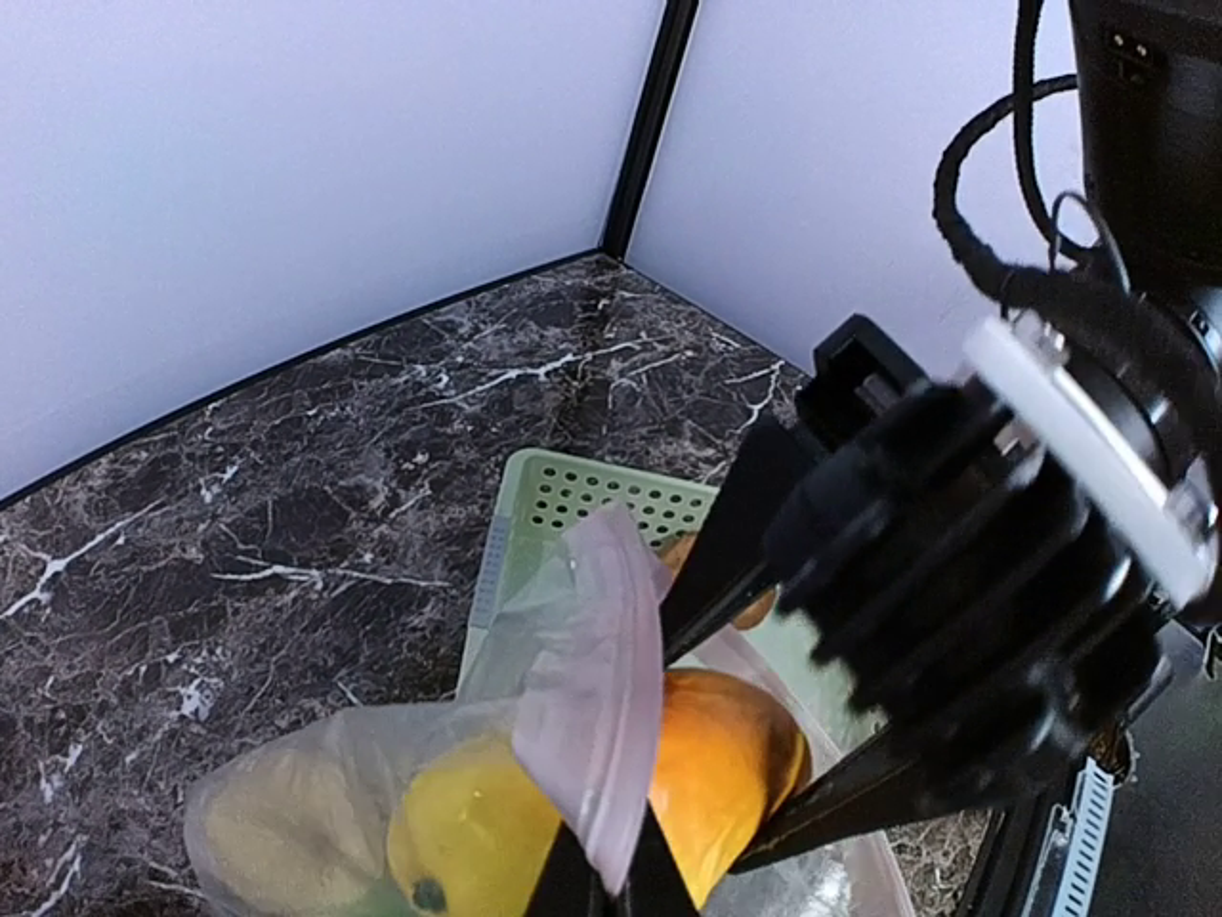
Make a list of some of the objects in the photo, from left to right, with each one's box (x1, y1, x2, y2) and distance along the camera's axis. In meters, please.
light green plastic basket: [470, 449, 716, 629]; 0.453 m
yellow fruit: [649, 671, 811, 907]; 0.125 m

